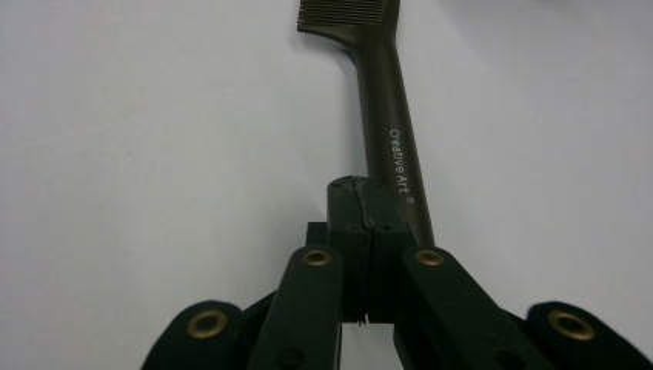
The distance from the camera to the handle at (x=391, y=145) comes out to 4.2 inches.
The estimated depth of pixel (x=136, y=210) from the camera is 4.5 inches.
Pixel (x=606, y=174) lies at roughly 6.0 inches from the camera.
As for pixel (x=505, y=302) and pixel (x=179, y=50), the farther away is pixel (x=179, y=50).
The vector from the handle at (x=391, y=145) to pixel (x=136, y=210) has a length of 3.5 inches.
